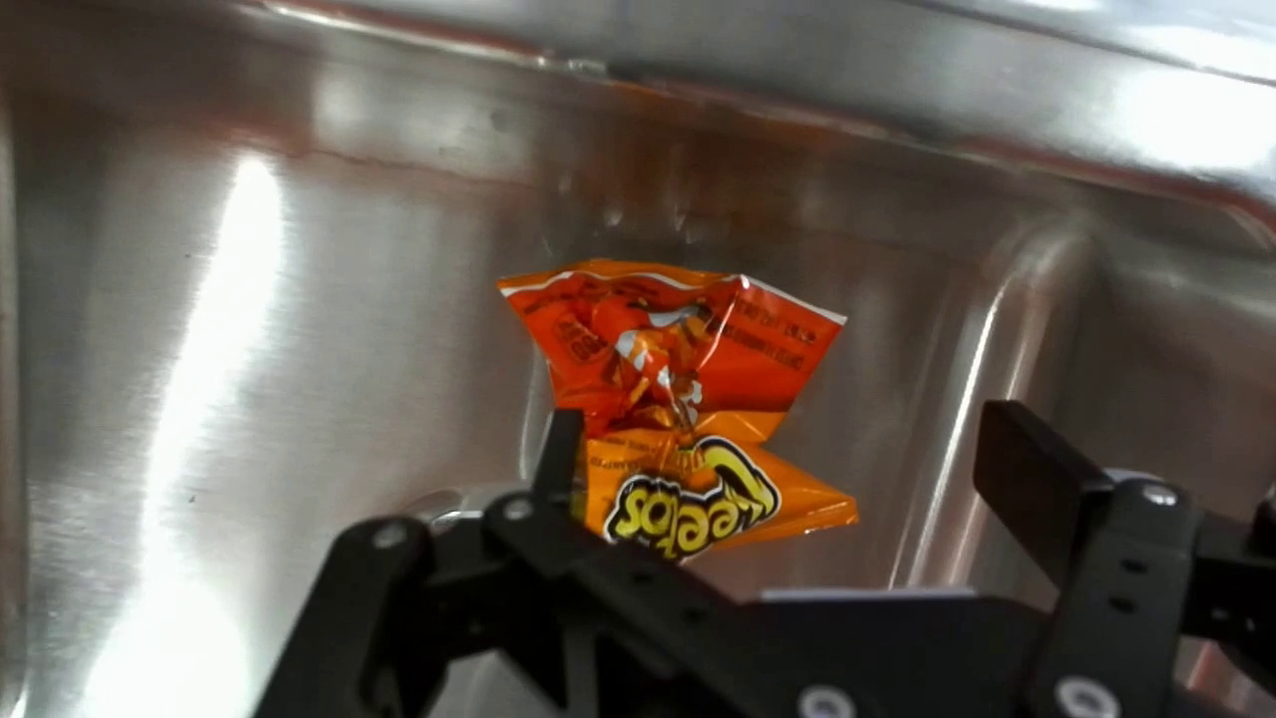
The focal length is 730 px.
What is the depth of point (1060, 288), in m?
0.238
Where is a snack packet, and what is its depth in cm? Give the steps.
Position in the image: (684, 350)
Endpoints: (663, 265), (723, 542)
Span in pixels = √((723 - 663)² + (542 - 265)²) = 283 px
Physical span ≈ 9.1 cm
Depth = focal length × physical span / span in pixels = 730 × 9.1 / 283 = 23.5 cm
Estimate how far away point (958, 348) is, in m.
0.263
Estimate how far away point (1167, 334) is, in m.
0.207
